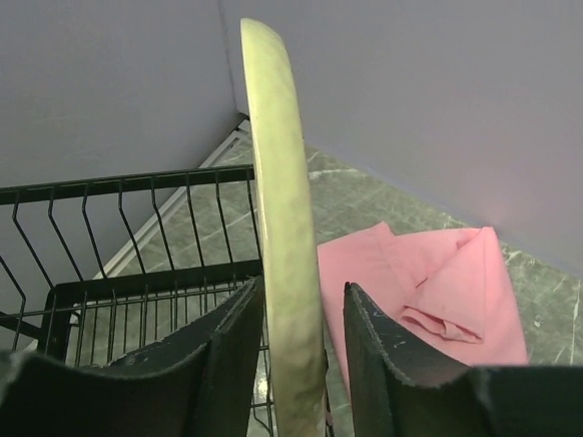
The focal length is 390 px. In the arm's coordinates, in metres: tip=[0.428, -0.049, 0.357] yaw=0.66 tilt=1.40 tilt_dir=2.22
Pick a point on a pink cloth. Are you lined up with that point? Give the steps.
Pink cloth: pixel (442, 283)
Where the gripper would land, going straight down: (303, 289)
Error right in the picture ≈ 0.183 m
Error up in the picture ≈ 0.145 m
Picture right, in the arm's axes = (cos(yaw), sin(yaw)) = (cos(0.66), sin(0.66)) = (0.790, 0.613)
Picture up, in the arm's axes = (-sin(yaw), cos(yaw)) = (-0.613, 0.790)
Move = error right × picture right + error up × picture up = 0.183 × (0.790, 0.613) + 0.145 × (-0.613, 0.790) = (0.056, 0.227) m
Goal = tip + move = (0.428, -0.049) + (0.056, 0.227) = (0.484, 0.178) m
Distance to move = √(0.056² + 0.227²) = 0.234 m
Lined up (within 0.02 m)? 0.234 ≥ 0.02, so no
